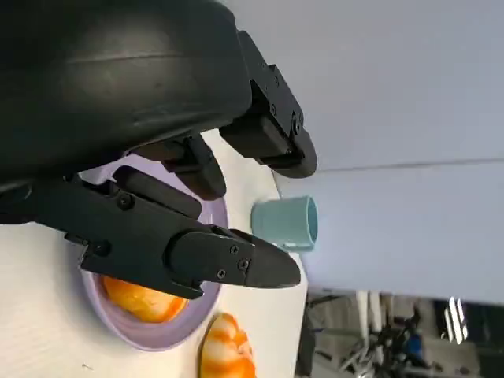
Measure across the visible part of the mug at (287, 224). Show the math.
Actual size ≈ 10.7 cm
Endpoints: (251, 224), (317, 224)
Apparent size = 317 - 251 = 66 px
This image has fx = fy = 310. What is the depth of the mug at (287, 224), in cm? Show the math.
Depth = focal length * actual size / apparent size = 310 * 10.7 / 66 = 50.3 cm
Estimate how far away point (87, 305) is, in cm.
22.4
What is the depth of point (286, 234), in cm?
46.9
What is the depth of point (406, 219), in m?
0.562
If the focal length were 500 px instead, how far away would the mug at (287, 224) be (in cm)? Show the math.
Depth = focal length * actual size / apparent size = 500 * 10.7 / 66 = 81.1 cm
